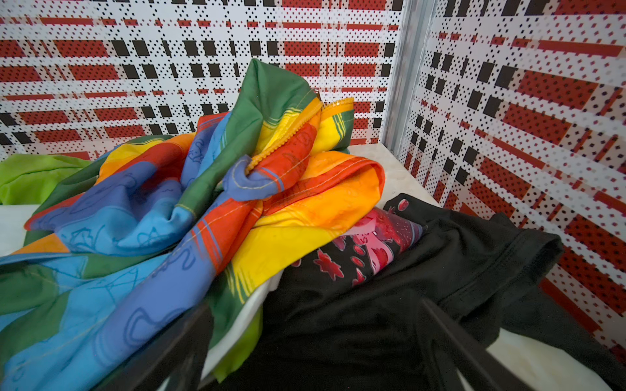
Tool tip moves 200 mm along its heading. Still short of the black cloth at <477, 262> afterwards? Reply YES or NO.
NO
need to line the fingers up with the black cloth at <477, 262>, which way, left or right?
Should be right.
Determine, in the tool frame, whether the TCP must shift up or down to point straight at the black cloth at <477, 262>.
It's down.
